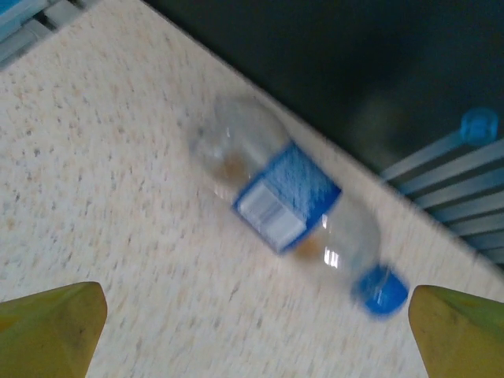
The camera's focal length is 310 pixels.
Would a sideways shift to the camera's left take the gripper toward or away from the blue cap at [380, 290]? away from
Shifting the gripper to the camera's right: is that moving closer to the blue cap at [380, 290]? yes
